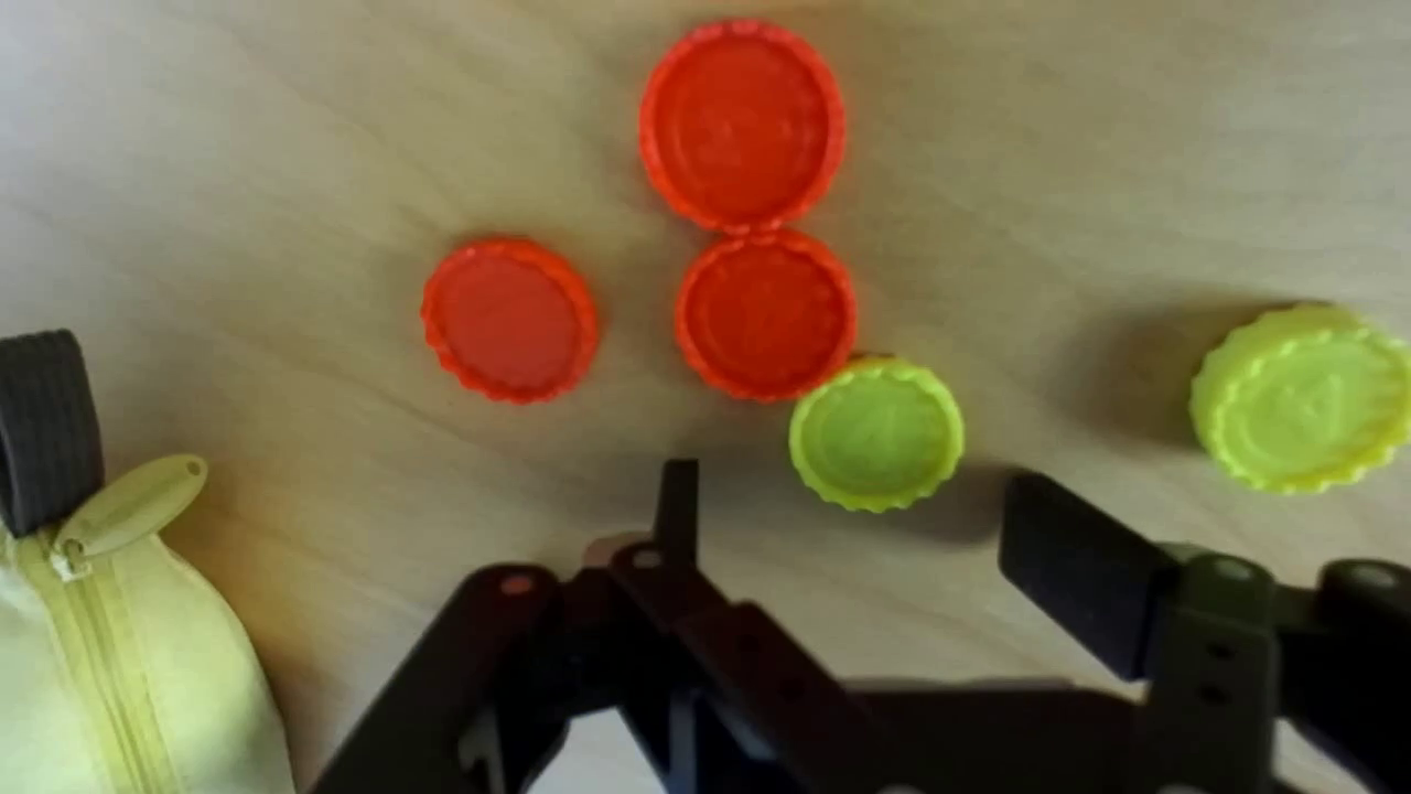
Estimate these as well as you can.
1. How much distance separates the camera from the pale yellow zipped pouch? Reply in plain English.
The camera sees the pale yellow zipped pouch at a depth of 7 in.
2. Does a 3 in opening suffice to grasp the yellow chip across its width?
yes
